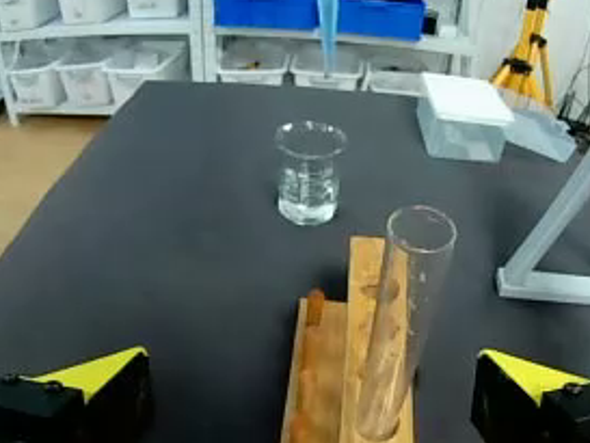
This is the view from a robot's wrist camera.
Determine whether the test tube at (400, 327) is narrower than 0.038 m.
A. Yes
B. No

A.

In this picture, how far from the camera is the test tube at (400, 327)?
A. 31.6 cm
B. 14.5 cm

B.

